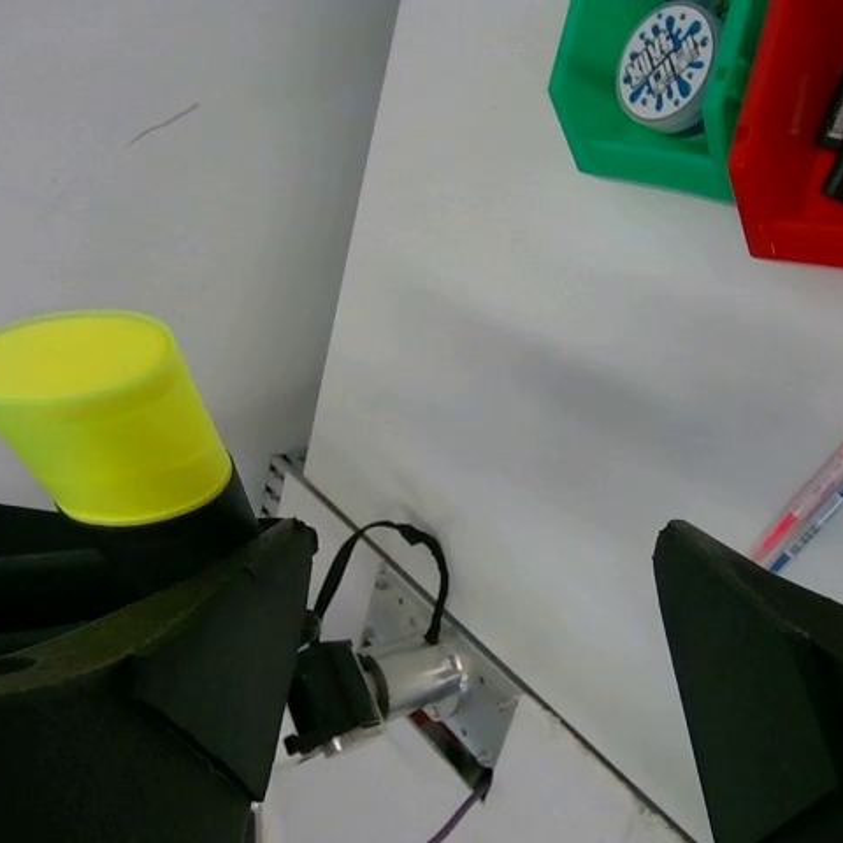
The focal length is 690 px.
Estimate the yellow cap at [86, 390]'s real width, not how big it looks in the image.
2.4 cm.

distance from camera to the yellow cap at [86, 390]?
8.5 cm.

